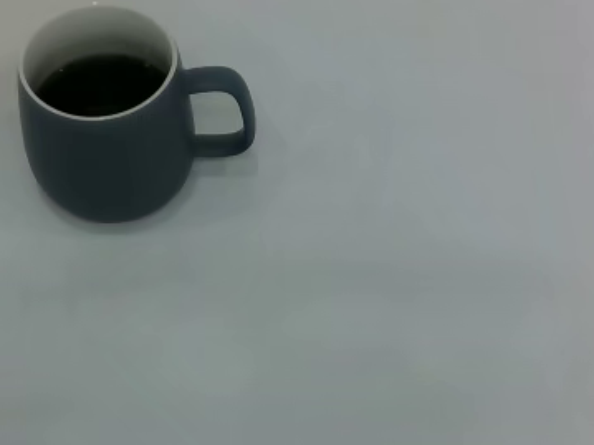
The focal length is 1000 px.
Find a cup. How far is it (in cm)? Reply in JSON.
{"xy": [111, 167], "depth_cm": 52.6}
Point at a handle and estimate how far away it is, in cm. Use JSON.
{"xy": [202, 80], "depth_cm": 54.8}
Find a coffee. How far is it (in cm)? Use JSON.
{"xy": [103, 85], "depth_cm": 55.9}
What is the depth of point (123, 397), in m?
0.51
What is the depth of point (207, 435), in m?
0.50
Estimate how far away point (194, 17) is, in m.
0.65
